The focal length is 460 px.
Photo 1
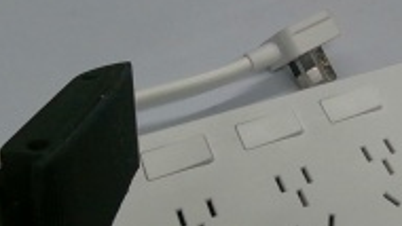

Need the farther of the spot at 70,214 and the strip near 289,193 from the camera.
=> The strip near 289,193 is farther.
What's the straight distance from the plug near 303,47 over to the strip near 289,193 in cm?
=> I'd say 7.7 cm.
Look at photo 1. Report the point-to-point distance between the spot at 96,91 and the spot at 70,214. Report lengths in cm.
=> 2.6 cm or so.
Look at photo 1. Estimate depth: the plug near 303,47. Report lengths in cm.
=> I'd estimate 22.9 cm.
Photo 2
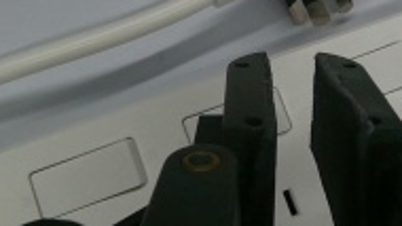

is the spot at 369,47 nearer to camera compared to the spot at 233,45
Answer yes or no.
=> Yes.
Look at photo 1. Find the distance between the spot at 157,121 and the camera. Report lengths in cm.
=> It's roughly 24.3 cm from the lens.
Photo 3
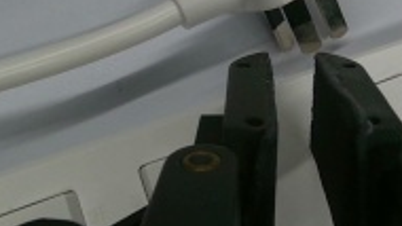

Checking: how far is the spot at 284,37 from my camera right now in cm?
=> Maybe 13.4 cm.
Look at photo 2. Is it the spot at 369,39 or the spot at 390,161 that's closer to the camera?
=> the spot at 390,161
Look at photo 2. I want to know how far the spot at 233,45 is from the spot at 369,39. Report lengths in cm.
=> I'd say 4.8 cm.
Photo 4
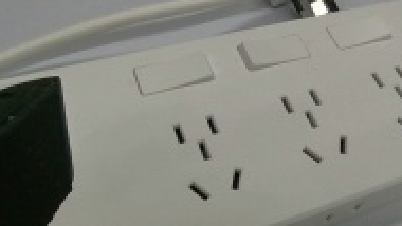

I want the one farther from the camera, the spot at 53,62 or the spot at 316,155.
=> Probably the spot at 53,62.
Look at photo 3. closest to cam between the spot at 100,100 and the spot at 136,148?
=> The spot at 136,148 is nearer.
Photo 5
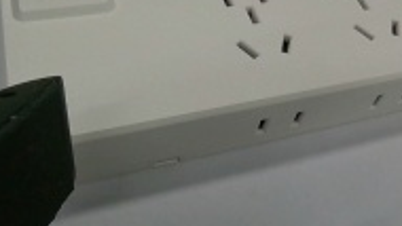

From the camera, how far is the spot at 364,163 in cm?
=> It's 15.1 cm away.
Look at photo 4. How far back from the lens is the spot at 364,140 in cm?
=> It's roughly 17.1 cm from the lens.
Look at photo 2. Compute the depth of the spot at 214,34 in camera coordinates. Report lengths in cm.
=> It's 16.3 cm away.
